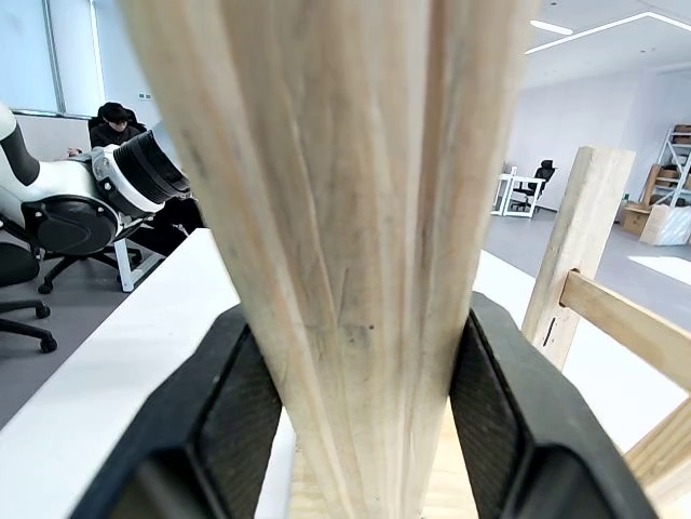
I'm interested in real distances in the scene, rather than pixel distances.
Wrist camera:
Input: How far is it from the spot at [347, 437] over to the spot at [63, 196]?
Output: 32.7 cm
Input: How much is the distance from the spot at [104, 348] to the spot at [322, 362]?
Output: 39.5 cm
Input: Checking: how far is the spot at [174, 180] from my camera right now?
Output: 30.5 cm
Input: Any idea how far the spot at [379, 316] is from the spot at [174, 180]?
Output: 31.5 cm
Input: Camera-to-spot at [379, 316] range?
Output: 6.2 cm
